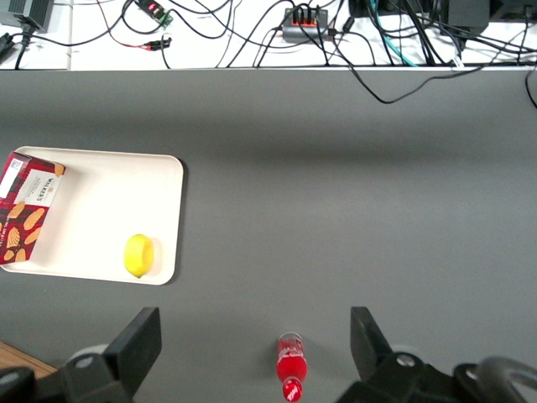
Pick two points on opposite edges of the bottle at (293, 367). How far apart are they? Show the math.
True span: about 4.9 cm
Opposite edges: (276, 367), (307, 367)
Span in pixels = 307 - 276 = 31 px
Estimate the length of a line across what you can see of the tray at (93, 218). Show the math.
True span: about 26.8 cm
Opposite edges: (86, 277), (98, 151)
Span in pixels = sqrt((98 - 86)^2 + (277 - 151)^2) = 127 px
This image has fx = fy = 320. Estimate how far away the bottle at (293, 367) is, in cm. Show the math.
Distance = focal length * true span / span in pixels = 320 * 4.9 / 31 = 50.6 cm
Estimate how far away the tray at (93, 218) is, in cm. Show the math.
Distance = focal length * true span / span in pixels = 320 * 26.8 / 127 = 67.5 cm
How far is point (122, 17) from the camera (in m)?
0.732
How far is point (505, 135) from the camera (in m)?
0.674
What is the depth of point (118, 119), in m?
0.701
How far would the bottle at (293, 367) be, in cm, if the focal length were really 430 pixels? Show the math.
Distance = focal length * true span / span in pixels = 430 * 4.9 / 31 = 68.0 cm
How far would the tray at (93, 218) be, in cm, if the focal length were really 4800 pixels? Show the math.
Distance = focal length * true span / span in pixels = 4800 * 26.8 / 127 = 1012.9 cm
